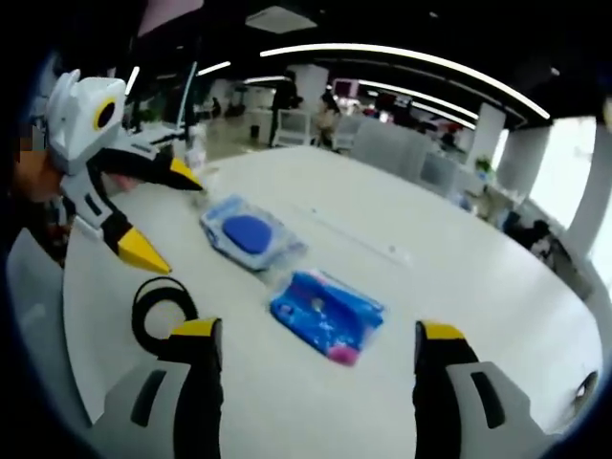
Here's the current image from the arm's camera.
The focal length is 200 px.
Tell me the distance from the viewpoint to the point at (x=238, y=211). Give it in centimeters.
39.8 centimeters
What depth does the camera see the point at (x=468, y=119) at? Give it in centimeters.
338.4 centimeters
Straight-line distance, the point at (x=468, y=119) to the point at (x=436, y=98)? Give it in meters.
0.957 meters
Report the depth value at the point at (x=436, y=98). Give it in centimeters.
355.8 centimeters
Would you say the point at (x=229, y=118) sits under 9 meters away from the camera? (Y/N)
Y
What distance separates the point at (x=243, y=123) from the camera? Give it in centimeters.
429.8 centimeters
